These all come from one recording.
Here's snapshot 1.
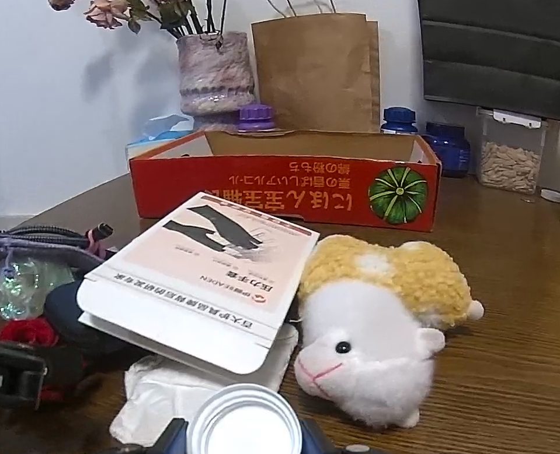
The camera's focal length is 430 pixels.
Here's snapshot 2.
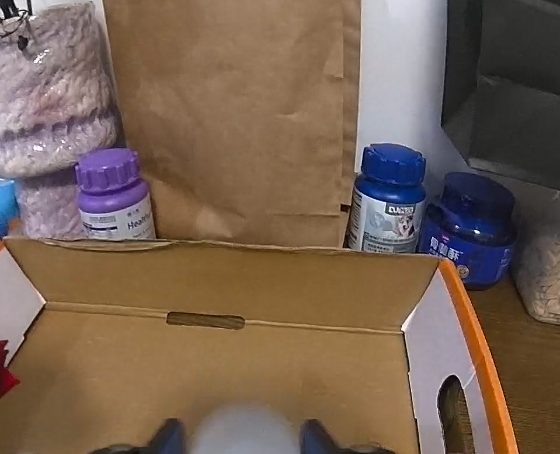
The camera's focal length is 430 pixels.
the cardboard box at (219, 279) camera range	0.292 meters
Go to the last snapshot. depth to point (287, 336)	0.296 meters
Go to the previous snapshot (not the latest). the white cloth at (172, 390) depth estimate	0.190 meters
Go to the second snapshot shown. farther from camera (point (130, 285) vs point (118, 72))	point (118, 72)
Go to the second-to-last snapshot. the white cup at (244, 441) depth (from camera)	0.122 meters
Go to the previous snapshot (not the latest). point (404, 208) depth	0.417 meters
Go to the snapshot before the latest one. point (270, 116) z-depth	0.714 meters
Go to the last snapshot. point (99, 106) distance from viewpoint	0.355 meters
